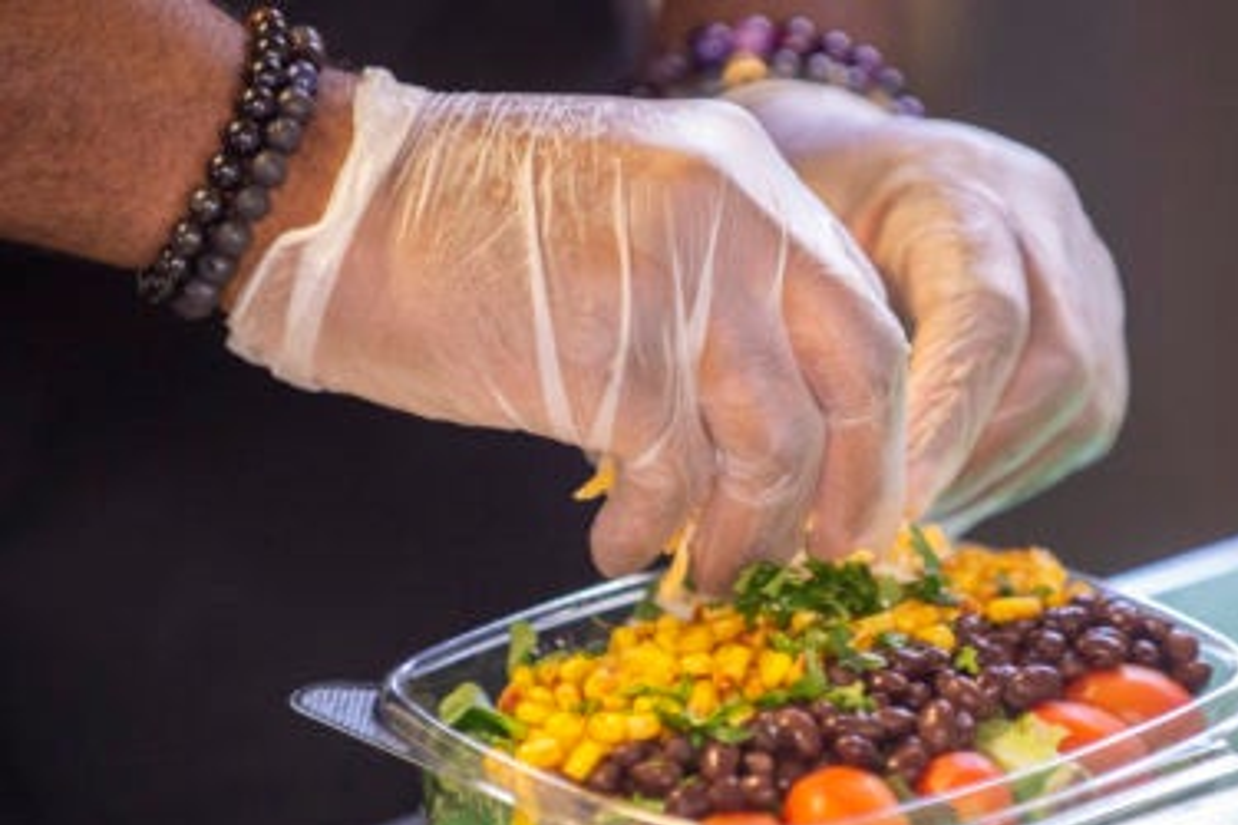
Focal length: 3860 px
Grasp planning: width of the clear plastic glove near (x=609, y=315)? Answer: Maybe 9.4cm.
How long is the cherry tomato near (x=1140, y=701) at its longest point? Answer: Roughly 2.7cm at its longest.
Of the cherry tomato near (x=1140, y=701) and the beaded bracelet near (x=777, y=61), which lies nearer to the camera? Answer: Looks like the cherry tomato.
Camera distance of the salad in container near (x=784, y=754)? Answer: Around 74.3cm.
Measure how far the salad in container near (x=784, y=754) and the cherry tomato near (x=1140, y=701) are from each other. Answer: They're about 8.8cm apart.
